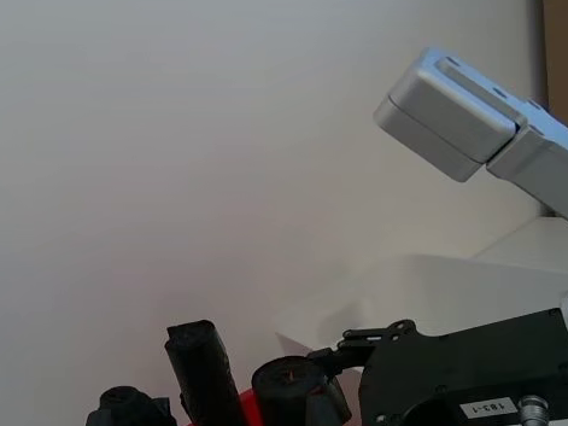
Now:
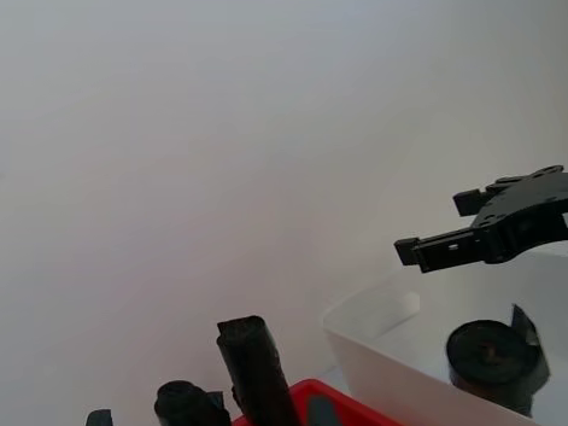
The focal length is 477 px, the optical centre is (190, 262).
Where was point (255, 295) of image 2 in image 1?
[207, 299]
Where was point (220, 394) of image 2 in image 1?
[166, 400]
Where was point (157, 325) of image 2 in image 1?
[105, 328]
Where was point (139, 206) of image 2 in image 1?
[88, 205]
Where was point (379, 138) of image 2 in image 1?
[333, 145]
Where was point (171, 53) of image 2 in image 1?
[125, 48]
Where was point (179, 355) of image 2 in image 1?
[127, 360]
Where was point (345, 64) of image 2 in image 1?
[301, 70]
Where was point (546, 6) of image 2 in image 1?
[489, 28]
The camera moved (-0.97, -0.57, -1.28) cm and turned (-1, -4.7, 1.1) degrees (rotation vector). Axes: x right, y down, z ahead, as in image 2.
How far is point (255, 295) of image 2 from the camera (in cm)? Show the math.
Match in image 1: (207, 299)
Lens distortion: small
Without the rotation = (207, 299) rotated by (1, 4.7, -1.1) degrees = (247, 290)
Shift in x = 247 - 255 = -8 px, too small to triangulate
Estimated depth ≈ 53.0 cm
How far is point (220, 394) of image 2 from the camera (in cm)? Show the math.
Match in image 1: (166, 400)
Lens distortion: small
Without the rotation = (166, 400) rotated by (1, 4.7, -1.1) degrees = (208, 391)
Shift in x = 208 - 220 = -12 px
Pixels from centre = 208 - 190 = 18 px
Depth = (focal length · move right - pixels from centre · move ahead) / shift = (477 · (-0.97) - 18 · (-1.28)) / (-12) = (-462.69 - (-23.04)) / (-12) = -439.65 / (-12) = 36.6 cm
